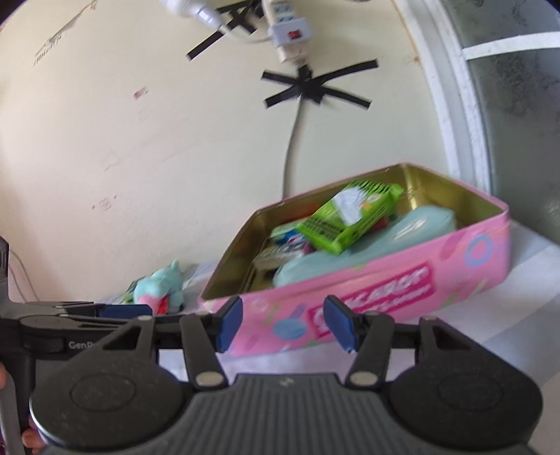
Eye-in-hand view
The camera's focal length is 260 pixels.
Along the viewing direction, how far away is pixel 332,146? In mm, please. Roughly is fine. Leave out the unit. Answer: 447
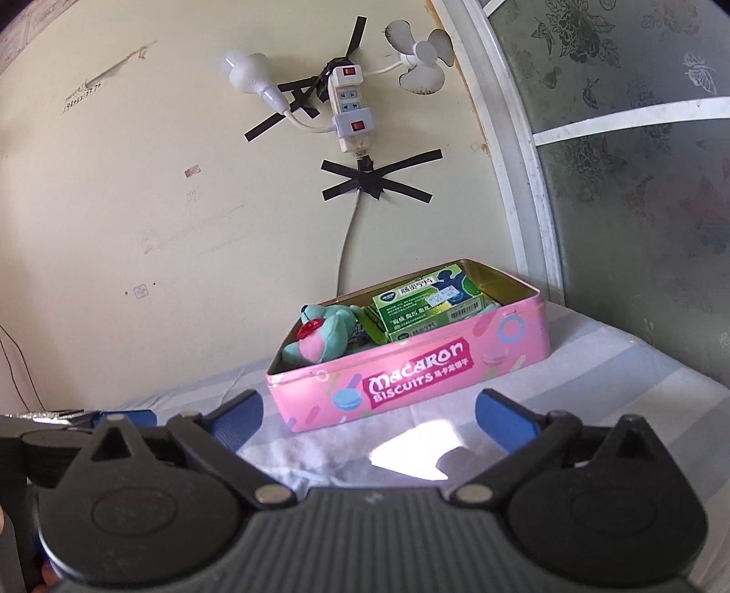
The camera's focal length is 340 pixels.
Along the viewing direction, how far away is pixel 168,299? In mm, please. Roughly is fine. Leave out the unit. Answer: 567
